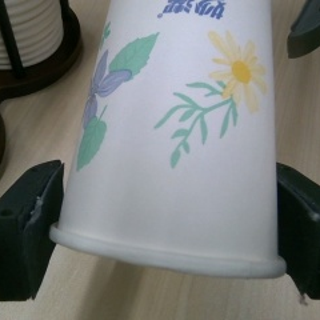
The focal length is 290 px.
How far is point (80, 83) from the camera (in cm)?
20.3
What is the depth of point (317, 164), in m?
0.186
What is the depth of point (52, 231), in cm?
6.5
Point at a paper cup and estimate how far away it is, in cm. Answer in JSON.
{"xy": [174, 145], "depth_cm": 5.5}
